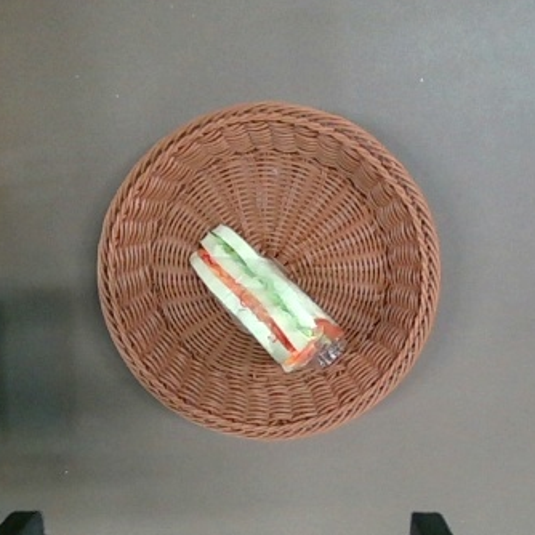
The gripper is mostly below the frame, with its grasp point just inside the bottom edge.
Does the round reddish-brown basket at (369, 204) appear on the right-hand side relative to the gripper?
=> Yes.
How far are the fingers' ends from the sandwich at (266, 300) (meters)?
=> It measures 0.342 meters.
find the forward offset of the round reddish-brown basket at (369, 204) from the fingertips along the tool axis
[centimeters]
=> 40.7 centimeters forward.
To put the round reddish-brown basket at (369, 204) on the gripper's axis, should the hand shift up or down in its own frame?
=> Go up.
